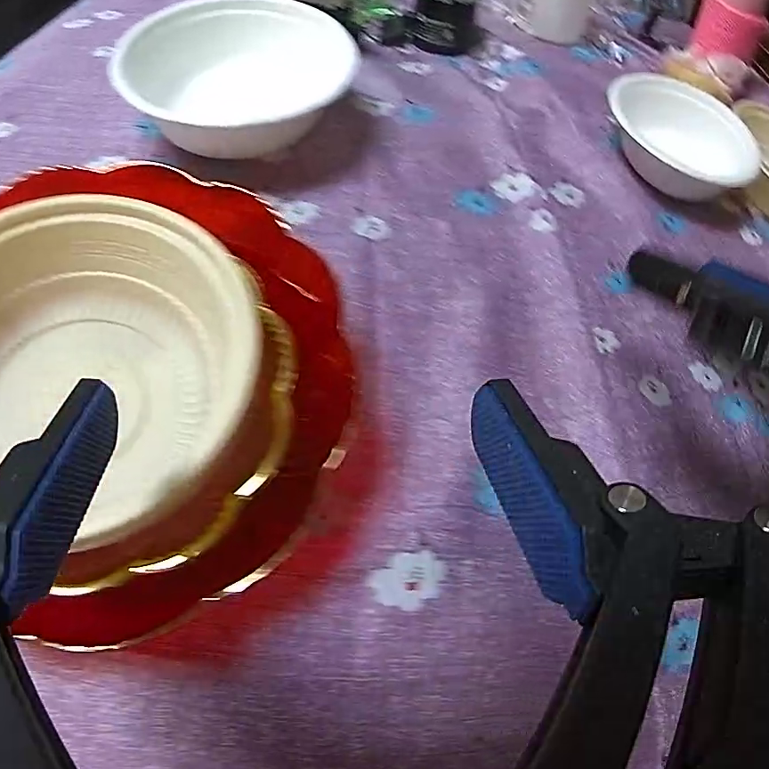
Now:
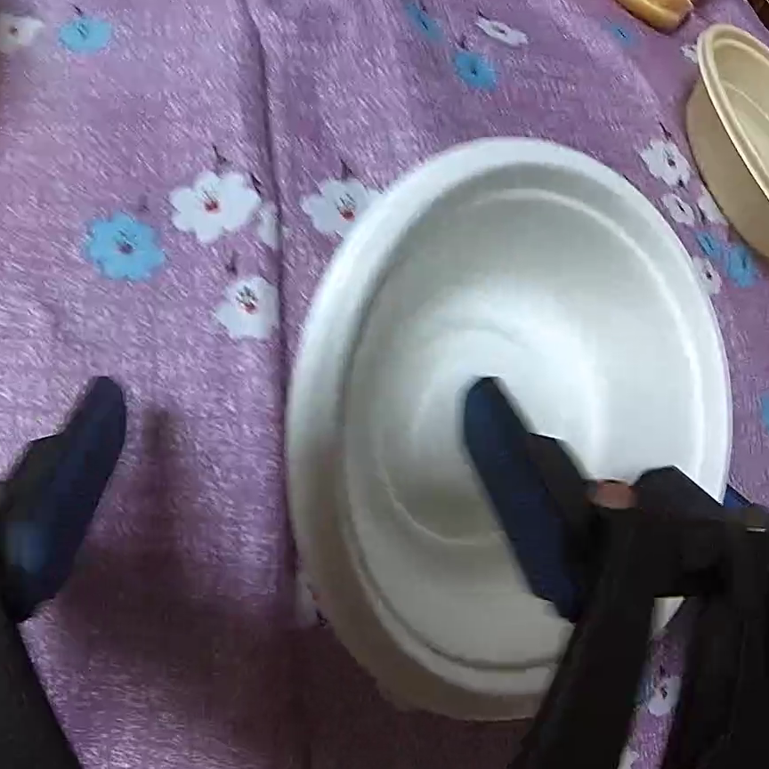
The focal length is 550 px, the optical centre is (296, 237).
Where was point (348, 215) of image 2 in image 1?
[571, 197]
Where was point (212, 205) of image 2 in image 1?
[513, 187]
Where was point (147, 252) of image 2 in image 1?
[488, 205]
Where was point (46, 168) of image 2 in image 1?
[425, 168]
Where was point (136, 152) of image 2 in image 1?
[468, 165]
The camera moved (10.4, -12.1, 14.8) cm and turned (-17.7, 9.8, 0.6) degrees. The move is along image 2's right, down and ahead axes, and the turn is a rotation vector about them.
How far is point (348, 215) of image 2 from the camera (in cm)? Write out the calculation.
In image 1: (571, 197)
Lens distortion: too large to triangulate
Estimated depth ≈ 17.4 cm
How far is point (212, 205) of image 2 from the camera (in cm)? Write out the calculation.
In image 1: (513, 187)
Lens distortion: too large to triangulate
Estimated depth ≈ 16.6 cm
